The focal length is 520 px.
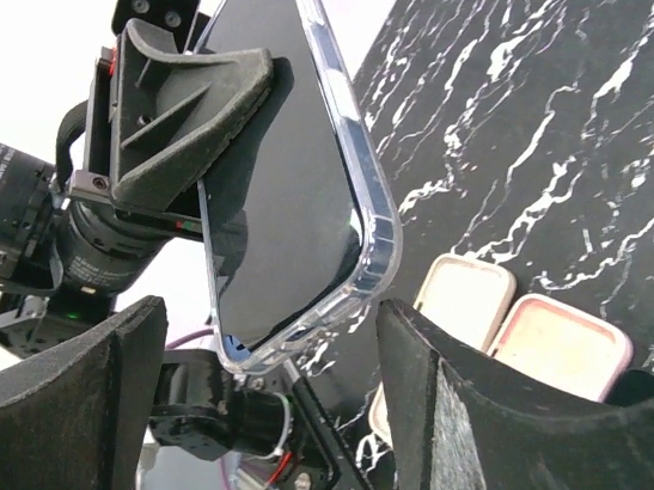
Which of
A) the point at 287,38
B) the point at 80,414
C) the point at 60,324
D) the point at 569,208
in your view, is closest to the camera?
the point at 80,414

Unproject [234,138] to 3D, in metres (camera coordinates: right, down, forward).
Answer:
(-0.032, -0.037, 0.177)

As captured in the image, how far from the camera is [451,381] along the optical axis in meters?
0.085

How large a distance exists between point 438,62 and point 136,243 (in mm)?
404

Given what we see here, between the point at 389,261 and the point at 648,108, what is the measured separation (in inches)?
11.85

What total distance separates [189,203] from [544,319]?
0.779ft

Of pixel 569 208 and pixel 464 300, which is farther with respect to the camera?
pixel 464 300

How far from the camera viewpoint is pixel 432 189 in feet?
1.559

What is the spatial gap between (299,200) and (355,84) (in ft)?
1.902

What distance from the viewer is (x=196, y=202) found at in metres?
0.208

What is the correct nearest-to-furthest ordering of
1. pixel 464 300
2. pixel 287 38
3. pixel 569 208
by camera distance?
pixel 287 38
pixel 569 208
pixel 464 300

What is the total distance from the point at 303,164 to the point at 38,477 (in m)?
0.094

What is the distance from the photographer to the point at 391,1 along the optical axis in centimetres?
68.5

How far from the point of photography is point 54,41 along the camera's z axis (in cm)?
57.3

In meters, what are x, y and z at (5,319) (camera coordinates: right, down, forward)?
(-0.200, 0.046, 0.308)

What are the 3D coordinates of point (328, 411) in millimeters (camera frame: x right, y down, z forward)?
(0, 154, 480)

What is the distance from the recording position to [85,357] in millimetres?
92

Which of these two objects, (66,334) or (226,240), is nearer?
(226,240)

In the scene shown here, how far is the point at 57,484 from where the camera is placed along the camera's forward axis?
7.9 cm

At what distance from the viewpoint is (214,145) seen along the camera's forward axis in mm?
177

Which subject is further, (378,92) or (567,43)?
(378,92)

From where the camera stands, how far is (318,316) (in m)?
0.124

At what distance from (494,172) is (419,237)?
0.085 m
